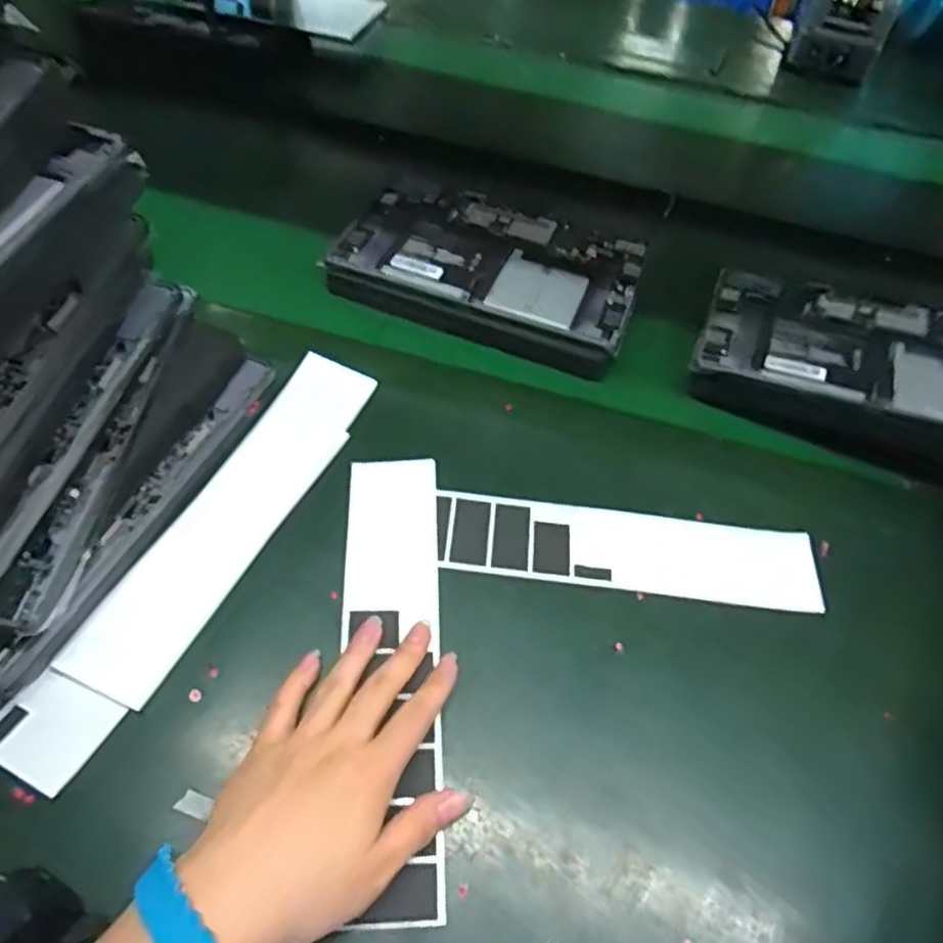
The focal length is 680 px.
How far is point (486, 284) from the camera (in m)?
0.590
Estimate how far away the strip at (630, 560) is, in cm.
45.2
